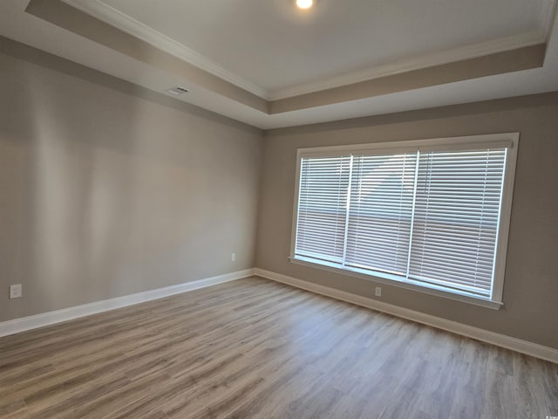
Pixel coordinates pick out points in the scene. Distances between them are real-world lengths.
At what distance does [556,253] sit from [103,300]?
4.74m

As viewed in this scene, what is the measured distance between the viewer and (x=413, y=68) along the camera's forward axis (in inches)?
117

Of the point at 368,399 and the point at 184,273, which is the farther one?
the point at 184,273

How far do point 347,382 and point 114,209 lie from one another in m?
2.98

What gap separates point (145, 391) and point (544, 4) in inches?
153

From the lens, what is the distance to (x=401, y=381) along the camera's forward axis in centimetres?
233

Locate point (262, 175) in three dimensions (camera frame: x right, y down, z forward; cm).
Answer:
(-29, -62, 519)

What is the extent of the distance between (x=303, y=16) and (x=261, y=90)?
165 cm

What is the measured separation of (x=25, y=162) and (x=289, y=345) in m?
3.01

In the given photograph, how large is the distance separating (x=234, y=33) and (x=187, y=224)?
98.1 inches

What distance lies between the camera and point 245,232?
503 centimetres

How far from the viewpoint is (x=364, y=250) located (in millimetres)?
4070

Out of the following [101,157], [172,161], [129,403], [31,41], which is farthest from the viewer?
[172,161]

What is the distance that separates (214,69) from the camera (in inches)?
132

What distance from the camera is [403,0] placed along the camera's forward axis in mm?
2115

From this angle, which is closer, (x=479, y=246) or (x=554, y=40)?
(x=554, y=40)

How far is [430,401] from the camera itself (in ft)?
6.88

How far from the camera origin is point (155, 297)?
374 cm

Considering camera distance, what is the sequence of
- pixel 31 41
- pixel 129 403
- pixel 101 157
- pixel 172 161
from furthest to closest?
pixel 172 161, pixel 101 157, pixel 31 41, pixel 129 403

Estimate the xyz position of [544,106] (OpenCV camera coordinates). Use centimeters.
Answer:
(265, -102, 287)

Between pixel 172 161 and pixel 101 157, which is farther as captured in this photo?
pixel 172 161

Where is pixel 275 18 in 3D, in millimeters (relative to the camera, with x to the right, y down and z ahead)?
(-33, -1602, 2424)

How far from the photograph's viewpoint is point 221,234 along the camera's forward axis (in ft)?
15.1
